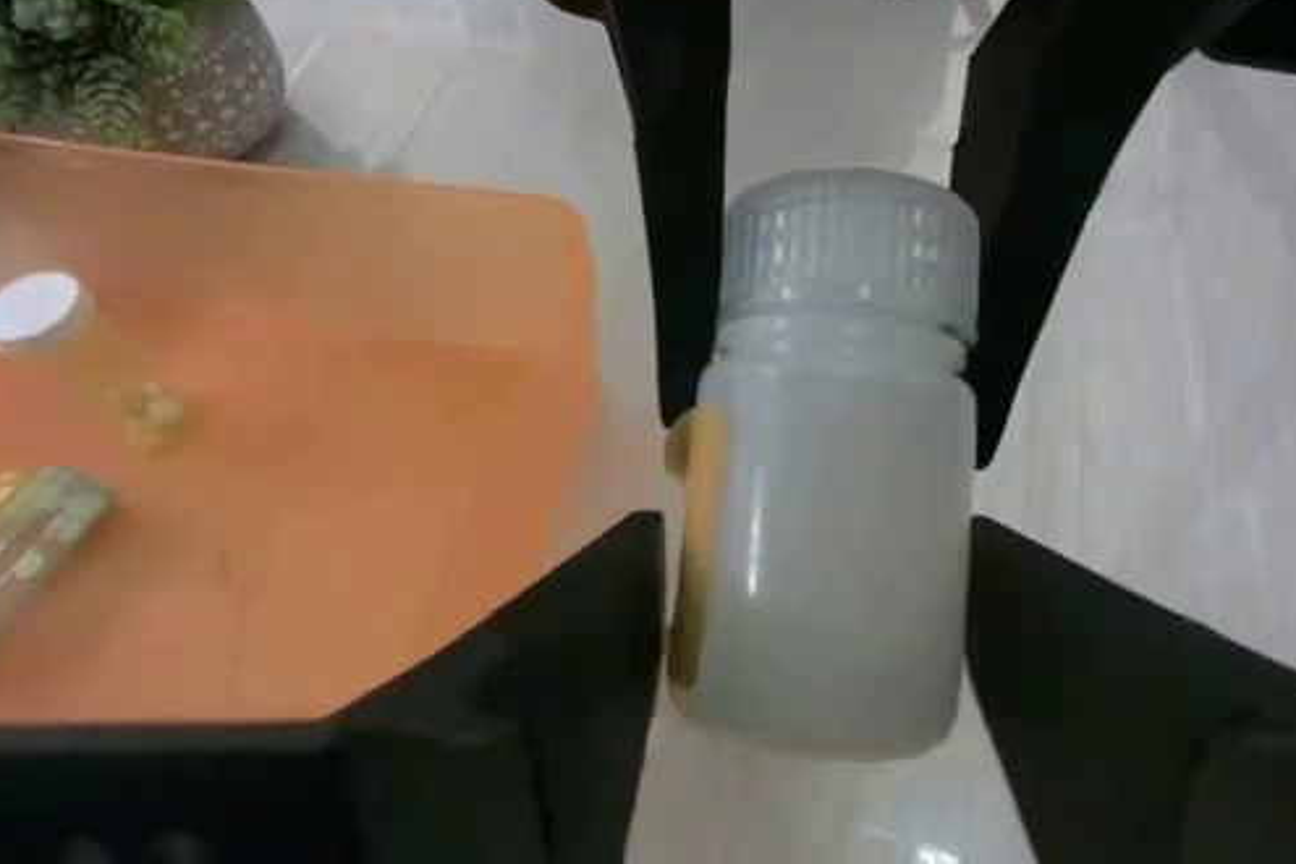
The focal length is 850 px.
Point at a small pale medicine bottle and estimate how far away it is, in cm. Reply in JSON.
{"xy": [820, 498], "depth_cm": 9.0}
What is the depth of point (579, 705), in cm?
6.8
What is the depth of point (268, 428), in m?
0.283
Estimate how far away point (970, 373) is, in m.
0.111
